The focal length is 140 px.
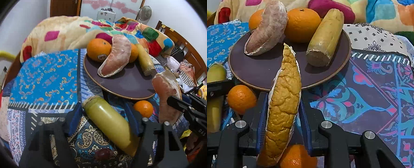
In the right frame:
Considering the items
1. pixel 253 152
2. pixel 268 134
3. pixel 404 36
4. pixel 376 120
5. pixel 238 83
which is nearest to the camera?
pixel 253 152

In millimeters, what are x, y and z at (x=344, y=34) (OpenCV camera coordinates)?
(59, -80, 225)

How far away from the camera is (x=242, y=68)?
0.195 metres

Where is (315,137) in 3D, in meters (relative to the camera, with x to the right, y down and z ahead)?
(0.004, 0.030, 0.079)

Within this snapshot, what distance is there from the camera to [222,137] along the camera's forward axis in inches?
2.45

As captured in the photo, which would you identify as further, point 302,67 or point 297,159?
point 302,67

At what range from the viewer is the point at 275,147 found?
98 millimetres

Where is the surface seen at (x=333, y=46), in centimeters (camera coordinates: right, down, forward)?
(3.1, -4.8, 18.4)

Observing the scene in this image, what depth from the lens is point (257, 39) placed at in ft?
0.663

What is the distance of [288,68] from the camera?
0.362 feet

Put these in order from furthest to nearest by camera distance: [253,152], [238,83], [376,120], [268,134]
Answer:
[238,83]
[376,120]
[268,134]
[253,152]

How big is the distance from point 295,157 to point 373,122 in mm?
96

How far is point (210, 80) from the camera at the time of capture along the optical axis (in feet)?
0.519

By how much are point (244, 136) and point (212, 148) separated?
0.066 ft

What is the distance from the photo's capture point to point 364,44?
23.6 centimetres

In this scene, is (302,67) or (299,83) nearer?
(299,83)

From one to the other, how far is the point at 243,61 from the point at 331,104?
0.149 meters

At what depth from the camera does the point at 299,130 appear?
6.00 inches

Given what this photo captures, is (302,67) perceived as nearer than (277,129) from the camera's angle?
No

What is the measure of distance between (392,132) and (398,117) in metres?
0.021

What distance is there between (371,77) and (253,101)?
157 millimetres

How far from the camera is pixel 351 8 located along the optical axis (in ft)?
1.369

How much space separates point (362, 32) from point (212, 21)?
75.7cm
